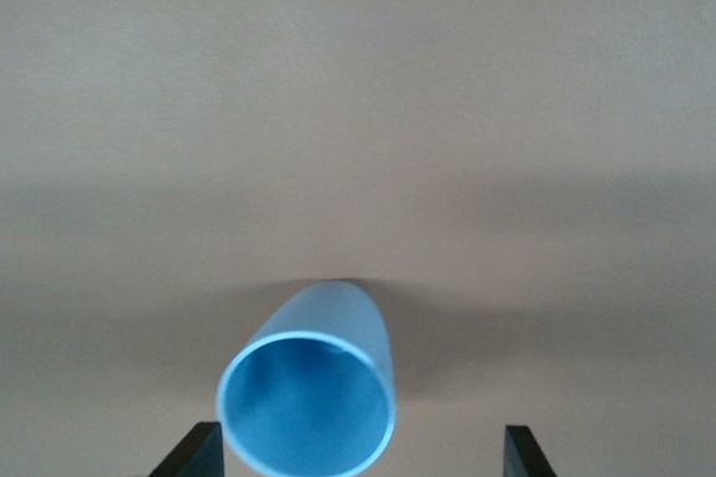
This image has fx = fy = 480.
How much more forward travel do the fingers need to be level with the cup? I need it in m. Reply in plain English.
Depth-wise, along the approach, the cup lies in front of the fingers by 0.110 metres.
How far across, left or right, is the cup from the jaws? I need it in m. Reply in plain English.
For the fingers to line up with the cup, the hand should shift 0.042 metres left.
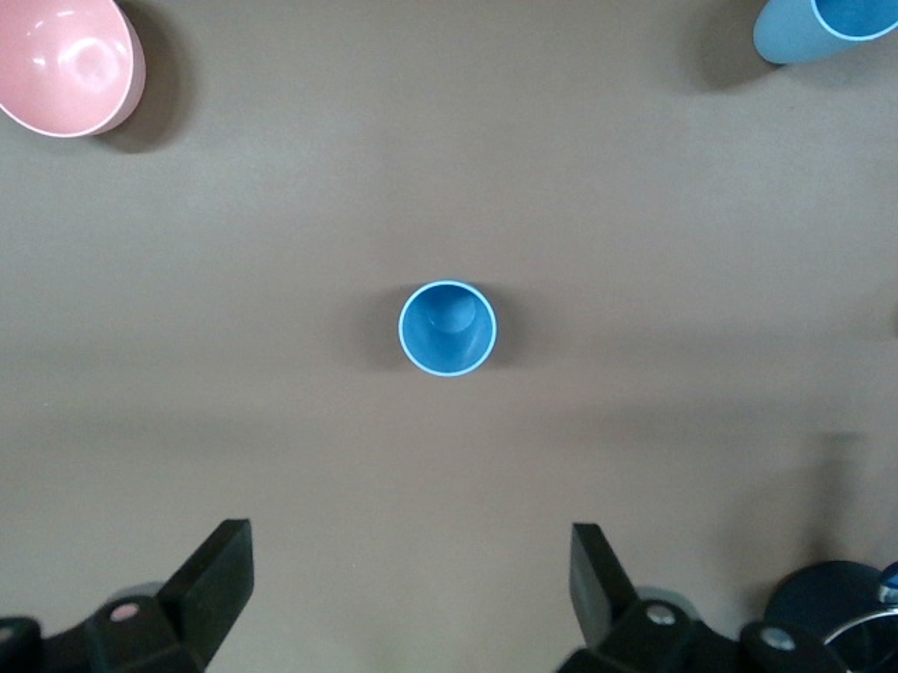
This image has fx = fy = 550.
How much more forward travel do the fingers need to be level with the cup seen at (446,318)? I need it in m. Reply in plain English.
Depth-wise, along the approach, the cup seen at (446,318) lies in front of the fingers by 0.382 metres.
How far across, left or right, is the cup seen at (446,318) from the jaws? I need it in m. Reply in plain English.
For the fingers to line up with the cup seen at (446,318), the hand should shift 0.009 metres right.
